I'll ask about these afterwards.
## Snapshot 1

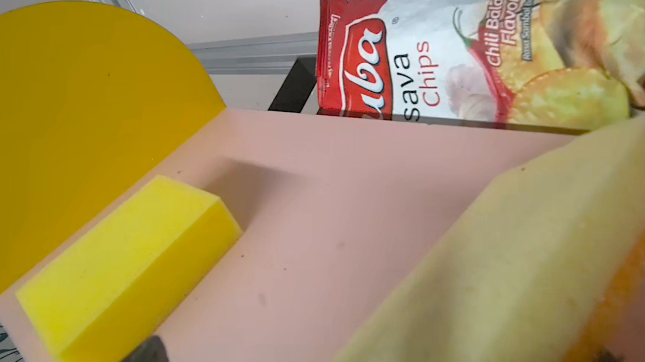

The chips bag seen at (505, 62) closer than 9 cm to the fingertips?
no
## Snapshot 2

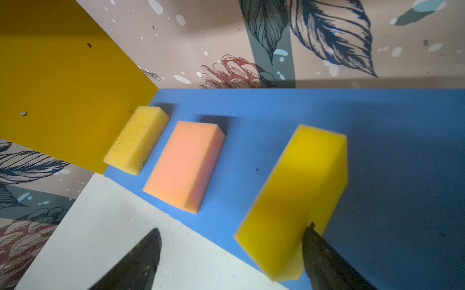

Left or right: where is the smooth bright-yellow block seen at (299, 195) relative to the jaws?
right
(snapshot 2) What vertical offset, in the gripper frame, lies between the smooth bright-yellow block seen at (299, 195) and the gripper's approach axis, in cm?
up by 1.6 cm
